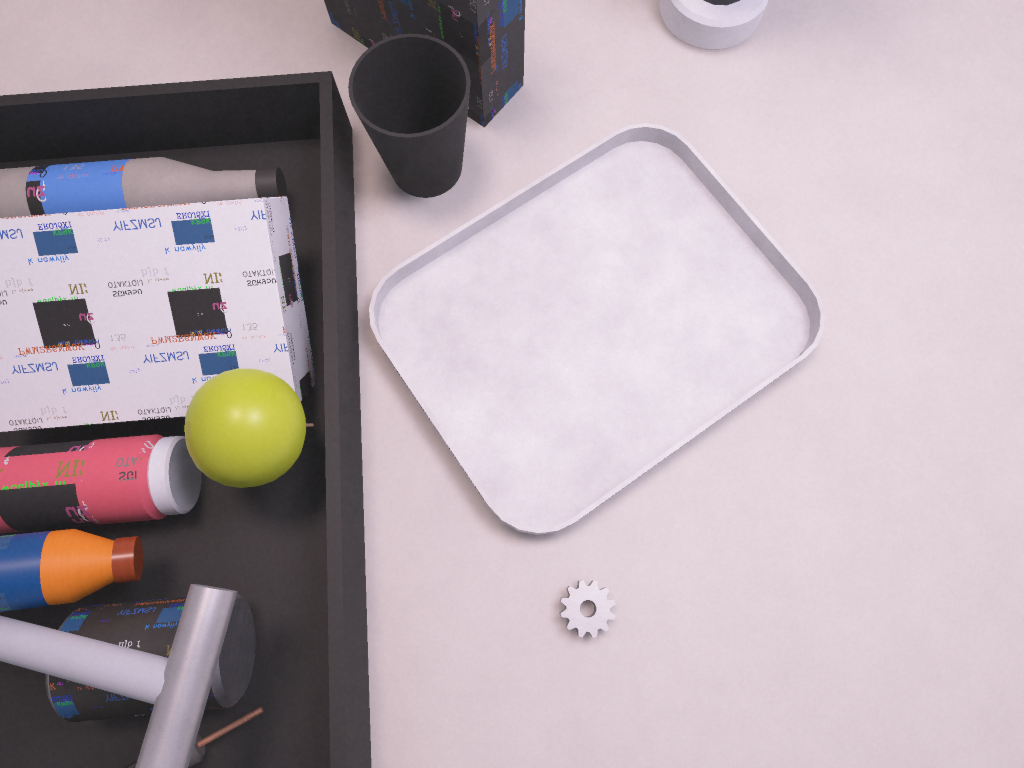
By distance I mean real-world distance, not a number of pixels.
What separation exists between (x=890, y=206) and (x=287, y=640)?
0.615m

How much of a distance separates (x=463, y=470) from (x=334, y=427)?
11.5cm

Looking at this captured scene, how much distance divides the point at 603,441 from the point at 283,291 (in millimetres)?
267

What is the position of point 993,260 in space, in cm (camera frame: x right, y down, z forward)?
(41.4, -10.6, 59.8)

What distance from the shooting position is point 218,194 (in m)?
0.566

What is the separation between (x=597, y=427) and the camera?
557 mm

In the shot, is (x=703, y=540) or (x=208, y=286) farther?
(x=703, y=540)

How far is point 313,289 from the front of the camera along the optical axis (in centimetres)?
58.9

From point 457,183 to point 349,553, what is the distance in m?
0.332

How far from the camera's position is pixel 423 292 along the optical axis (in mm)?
588

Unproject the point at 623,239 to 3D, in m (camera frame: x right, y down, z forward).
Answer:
(0.096, -0.125, 0.601)

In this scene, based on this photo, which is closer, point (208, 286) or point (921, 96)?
point (208, 286)

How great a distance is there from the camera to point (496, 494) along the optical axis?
54.3 centimetres

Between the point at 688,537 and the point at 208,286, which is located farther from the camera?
the point at 688,537

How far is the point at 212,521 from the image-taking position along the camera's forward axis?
537mm

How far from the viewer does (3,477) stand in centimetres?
48.4

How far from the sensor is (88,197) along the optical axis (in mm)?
549
